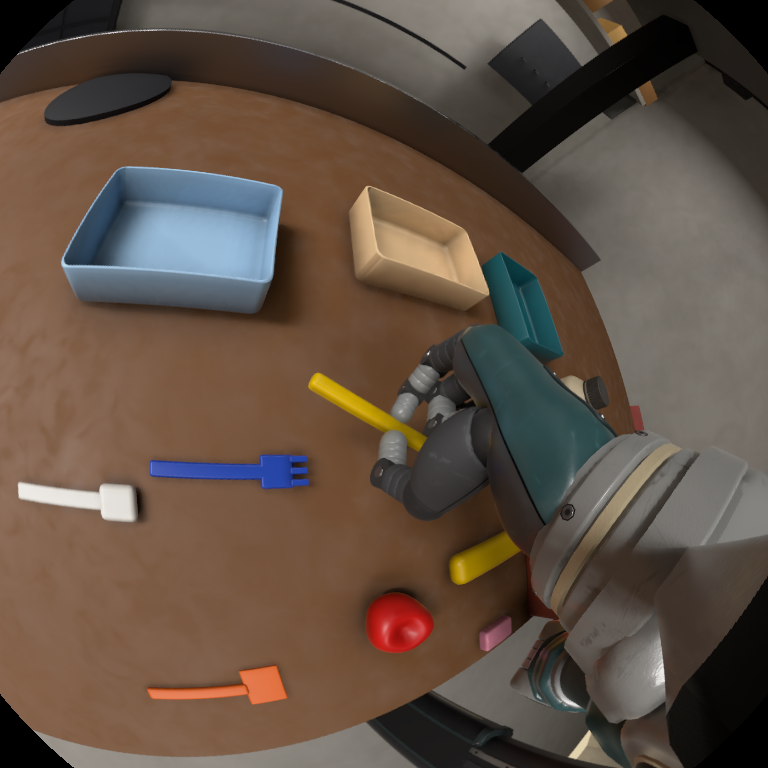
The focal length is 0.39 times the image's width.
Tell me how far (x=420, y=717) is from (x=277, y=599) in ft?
1.49

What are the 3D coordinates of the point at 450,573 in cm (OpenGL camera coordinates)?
(6.7, -19.1, -25.3)

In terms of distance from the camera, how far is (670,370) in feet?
7.57

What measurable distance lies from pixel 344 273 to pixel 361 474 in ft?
0.69

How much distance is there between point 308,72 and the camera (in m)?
0.34

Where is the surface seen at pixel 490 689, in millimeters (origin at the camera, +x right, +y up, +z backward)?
(705, -2021, -1124)

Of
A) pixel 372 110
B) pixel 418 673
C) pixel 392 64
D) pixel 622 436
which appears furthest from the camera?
pixel 392 64

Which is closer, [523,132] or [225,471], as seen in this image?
[225,471]

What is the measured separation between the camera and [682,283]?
2.09 metres

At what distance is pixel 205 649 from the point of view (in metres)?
0.13

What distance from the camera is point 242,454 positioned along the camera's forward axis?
0.661 ft

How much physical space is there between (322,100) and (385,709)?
0.96m

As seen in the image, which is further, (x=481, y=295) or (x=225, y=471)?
(x=481, y=295)

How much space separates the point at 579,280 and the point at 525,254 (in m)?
0.56

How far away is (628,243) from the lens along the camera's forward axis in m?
2.65

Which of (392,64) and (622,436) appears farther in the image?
(392,64)

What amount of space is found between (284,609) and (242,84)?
0.81 m

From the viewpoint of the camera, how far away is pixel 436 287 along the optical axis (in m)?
0.34

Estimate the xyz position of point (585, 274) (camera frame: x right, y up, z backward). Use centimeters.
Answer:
(278.6, 151.4, -326.5)

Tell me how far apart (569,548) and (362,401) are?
0.13m

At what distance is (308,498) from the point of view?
217 mm

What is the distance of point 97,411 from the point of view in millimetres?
145

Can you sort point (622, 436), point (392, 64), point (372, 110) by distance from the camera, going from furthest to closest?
point (392, 64) → point (372, 110) → point (622, 436)
